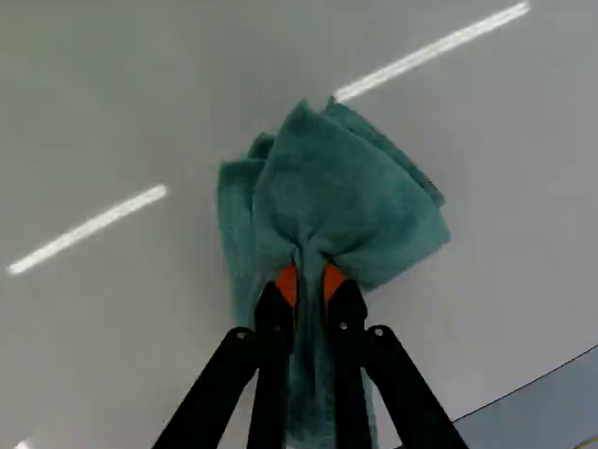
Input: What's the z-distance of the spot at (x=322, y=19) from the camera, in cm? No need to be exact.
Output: About 20 centimeters
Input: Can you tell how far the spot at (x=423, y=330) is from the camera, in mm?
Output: About 206 millimeters
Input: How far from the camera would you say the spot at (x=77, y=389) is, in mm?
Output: About 229 millimeters
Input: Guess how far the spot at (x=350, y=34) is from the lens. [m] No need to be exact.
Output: About 0.20 meters
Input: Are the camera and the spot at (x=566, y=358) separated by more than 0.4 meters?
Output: No
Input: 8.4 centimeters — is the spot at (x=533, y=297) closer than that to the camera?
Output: No
